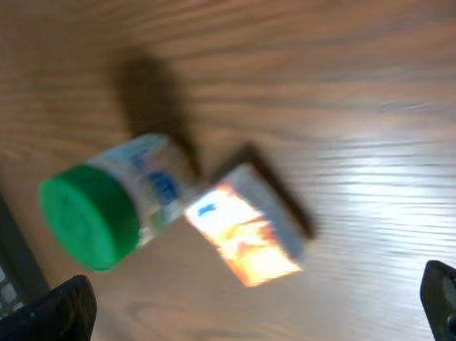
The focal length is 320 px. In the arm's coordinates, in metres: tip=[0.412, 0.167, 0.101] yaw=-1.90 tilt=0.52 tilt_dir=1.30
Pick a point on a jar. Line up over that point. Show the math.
Jar: pixel (112, 200)
Going straight down, the gripper lands at: (349, 164)
Offset right in the picture: about -0.112 m
Offset up in the picture: about -0.020 m
Picture right, in the arm's axes = (cos(yaw), sin(yaw)) = (cos(-1.90), sin(-1.90)) = (-0.323, -0.946)
Picture up, in the arm's axes = (-sin(yaw), cos(yaw)) = (0.946, -0.323)
Move = offset right * picture right + offset up * picture up = -0.112 * (-0.323, -0.946) + (-0.020) * (0.946, -0.323) = (0.017, 0.112) m
Goal = tip + move = (0.412, 0.167) + (0.017, 0.112) = (0.429, 0.279) m
Length of the move = sqrt(0.017^2 + 0.112^2) = 0.113 m
Lined up to begin with (within 0.02 m)? 0.113 >= 0.02, so no
